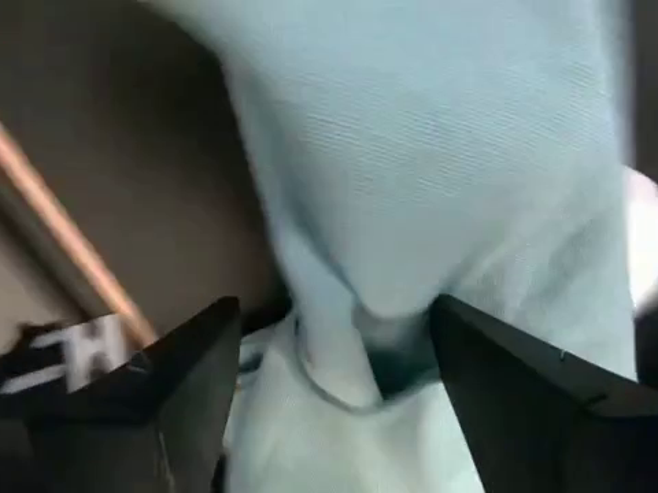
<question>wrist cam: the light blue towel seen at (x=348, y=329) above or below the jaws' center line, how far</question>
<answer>Down by 0.001 metres.</answer>
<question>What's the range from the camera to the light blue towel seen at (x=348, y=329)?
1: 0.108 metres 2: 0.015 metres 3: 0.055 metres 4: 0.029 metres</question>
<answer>1</answer>
